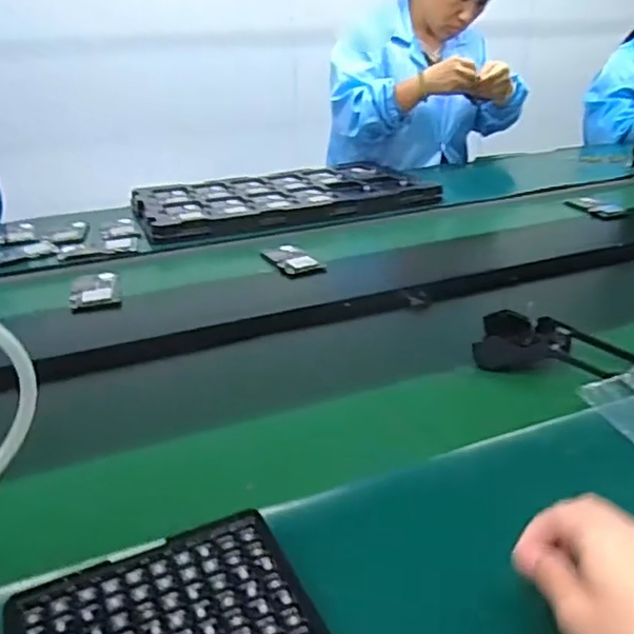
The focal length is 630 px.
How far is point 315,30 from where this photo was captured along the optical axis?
254.9 cm

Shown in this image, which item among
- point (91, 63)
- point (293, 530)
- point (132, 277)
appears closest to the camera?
point (293, 530)

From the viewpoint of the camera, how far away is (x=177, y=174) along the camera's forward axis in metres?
2.611

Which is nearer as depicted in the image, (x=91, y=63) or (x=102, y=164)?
(x=91, y=63)

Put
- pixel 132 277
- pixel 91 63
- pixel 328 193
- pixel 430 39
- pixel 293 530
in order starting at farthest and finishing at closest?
1. pixel 91 63
2. pixel 430 39
3. pixel 328 193
4. pixel 132 277
5. pixel 293 530

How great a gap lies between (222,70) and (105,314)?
1828 mm

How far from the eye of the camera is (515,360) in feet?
2.223

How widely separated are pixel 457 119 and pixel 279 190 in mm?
625

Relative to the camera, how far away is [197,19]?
224.6 centimetres

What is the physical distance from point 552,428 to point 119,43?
200.6 centimetres

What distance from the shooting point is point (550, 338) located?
0.677m

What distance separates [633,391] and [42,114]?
1953 mm

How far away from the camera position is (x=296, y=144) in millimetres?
2762

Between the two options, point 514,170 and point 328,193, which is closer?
point 328,193

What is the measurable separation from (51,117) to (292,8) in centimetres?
103.5

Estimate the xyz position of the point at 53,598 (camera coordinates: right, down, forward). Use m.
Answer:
(-0.157, 0.168, 0.378)

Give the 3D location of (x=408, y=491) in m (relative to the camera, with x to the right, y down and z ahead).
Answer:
(0.069, 0.131, 0.477)

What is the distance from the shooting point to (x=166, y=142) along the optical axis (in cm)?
245.4

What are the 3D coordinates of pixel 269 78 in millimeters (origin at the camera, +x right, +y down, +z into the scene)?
(-194, -965, 2565)

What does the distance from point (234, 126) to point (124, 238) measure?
1644 mm

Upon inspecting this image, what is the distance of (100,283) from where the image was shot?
0.943m

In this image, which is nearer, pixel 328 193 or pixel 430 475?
pixel 430 475

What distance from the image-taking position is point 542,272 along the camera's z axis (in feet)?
3.196
